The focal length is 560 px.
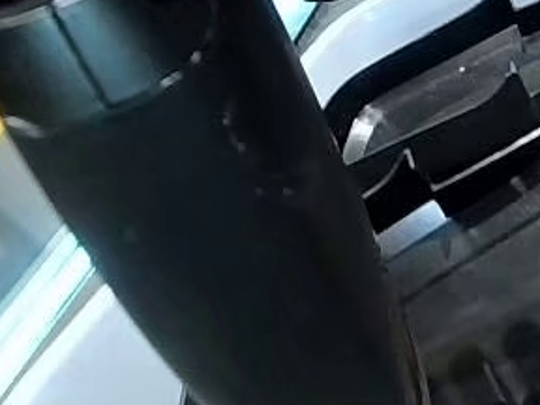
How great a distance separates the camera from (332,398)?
0.268 feet

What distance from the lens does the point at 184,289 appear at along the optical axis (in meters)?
0.068

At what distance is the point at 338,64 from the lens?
0.468 meters

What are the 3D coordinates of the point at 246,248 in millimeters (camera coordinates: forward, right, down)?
(65, -2, 5)

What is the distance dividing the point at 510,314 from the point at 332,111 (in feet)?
0.773

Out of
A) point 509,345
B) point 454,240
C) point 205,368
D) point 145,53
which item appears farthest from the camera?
point 454,240

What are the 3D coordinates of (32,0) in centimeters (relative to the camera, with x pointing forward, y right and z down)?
(5.2, -2.1, -1.8)

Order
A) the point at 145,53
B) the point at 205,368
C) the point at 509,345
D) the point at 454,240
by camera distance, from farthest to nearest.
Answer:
the point at 454,240, the point at 509,345, the point at 205,368, the point at 145,53

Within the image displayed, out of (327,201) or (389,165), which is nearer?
(327,201)

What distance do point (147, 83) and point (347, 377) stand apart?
0.161 feet

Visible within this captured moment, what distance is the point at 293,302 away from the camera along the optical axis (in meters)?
0.071

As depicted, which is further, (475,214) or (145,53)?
(475,214)

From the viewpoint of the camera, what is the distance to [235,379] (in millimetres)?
77

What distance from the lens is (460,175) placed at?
0.269m

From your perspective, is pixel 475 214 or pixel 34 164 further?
pixel 475 214

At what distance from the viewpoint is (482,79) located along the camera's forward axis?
0.333 metres

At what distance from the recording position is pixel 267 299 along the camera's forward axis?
7.0 cm

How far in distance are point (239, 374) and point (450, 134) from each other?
0.237m

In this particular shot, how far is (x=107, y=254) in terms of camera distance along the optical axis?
2.63 inches

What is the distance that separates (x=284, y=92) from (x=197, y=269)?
0.072 ft

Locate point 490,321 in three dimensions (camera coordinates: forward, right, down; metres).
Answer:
(0.224, 0.087, 0.046)

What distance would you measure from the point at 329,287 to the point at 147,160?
0.092ft
